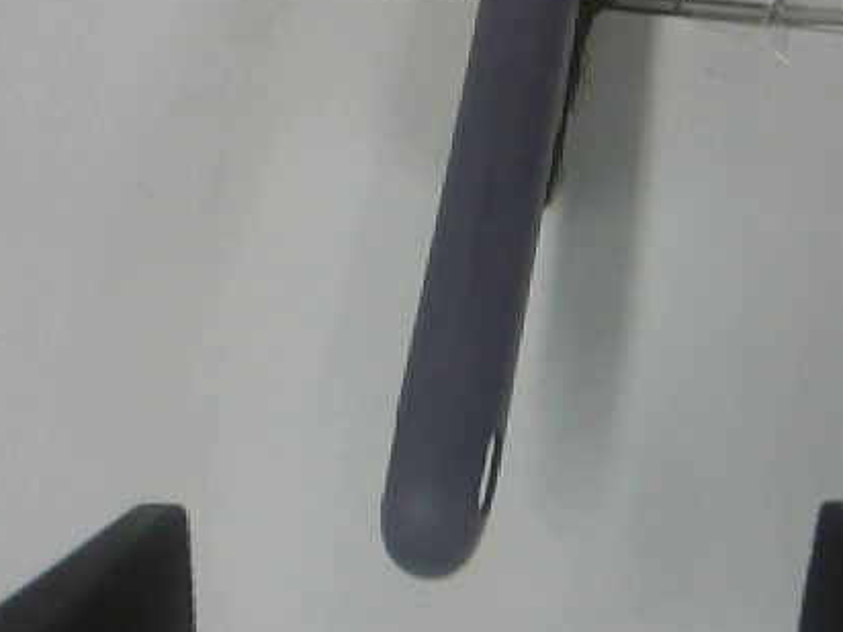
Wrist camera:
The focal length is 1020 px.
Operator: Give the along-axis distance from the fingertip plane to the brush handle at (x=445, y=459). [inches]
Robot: Approx. 4.8 in.
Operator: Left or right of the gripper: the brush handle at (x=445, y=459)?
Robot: Easy: left.
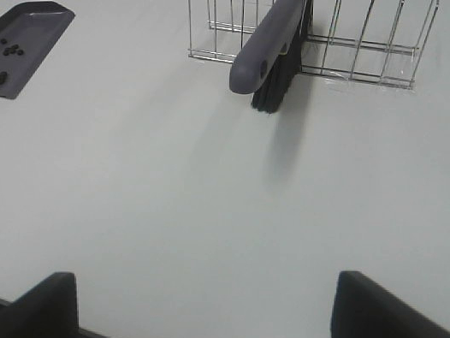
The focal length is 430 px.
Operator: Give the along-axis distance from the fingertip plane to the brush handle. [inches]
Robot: Approx. 11.7 in.
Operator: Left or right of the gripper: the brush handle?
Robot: Easy: right.
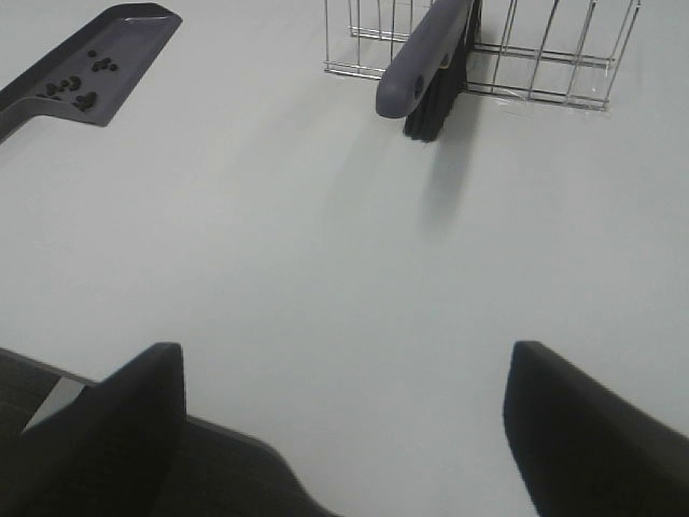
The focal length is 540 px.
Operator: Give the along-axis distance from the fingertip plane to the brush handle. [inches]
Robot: Approx. 11.7 in.
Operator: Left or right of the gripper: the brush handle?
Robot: Easy: right.
